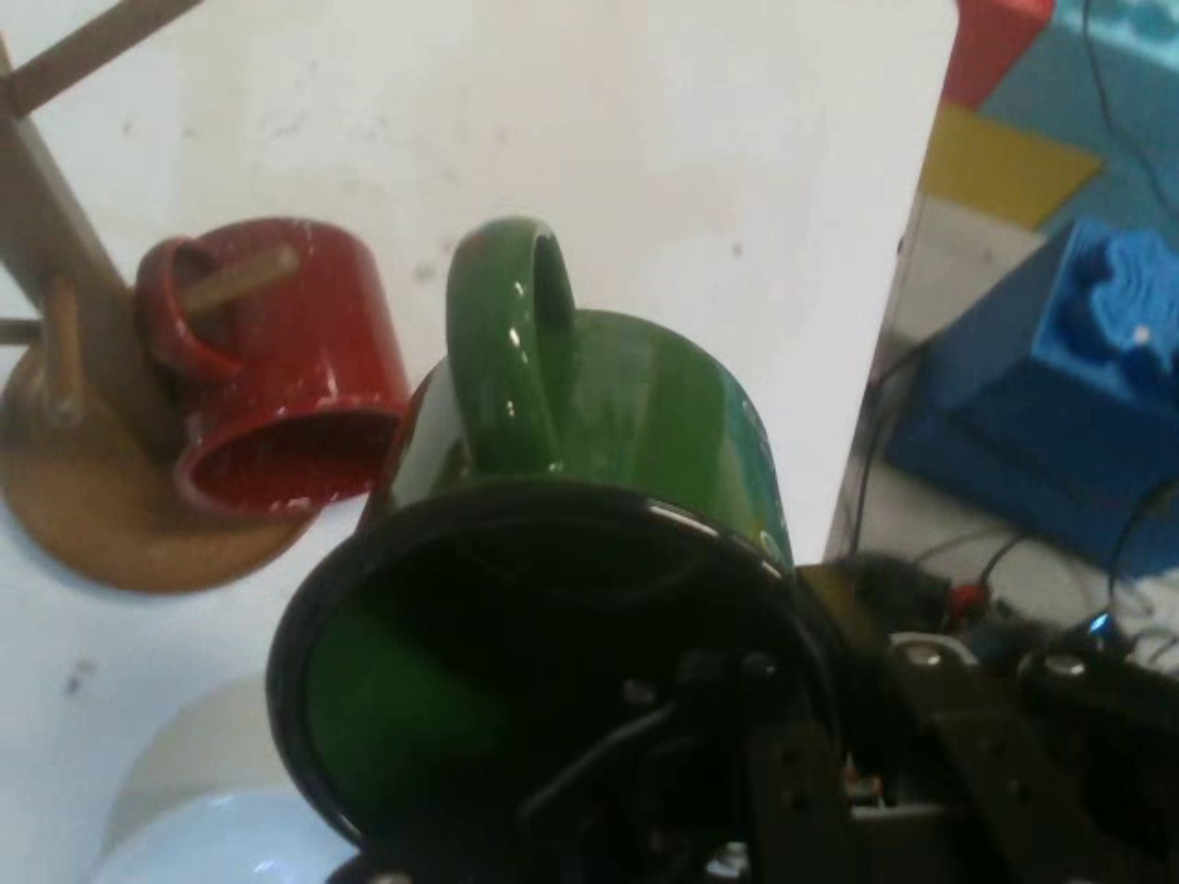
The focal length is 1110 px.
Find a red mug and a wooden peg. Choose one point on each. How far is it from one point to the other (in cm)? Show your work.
Red mug: pixel (288, 372), depth ~ 39.8 cm
Wooden peg: pixel (244, 277), depth ~ 37.2 cm
Difference across the image ~ 3.1 cm
Depth difference = 39.8 - 37.2 = 2.6 cm
Total distance = sqrt(difference across the image**2 + depth difference**2) = sqrt(3.1**2 + 2.6**2) = 4.0 cm
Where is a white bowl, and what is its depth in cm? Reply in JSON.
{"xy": [247, 837], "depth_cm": 41.4}
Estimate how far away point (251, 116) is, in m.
0.58
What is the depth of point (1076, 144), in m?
1.14
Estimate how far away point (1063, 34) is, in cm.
102.6
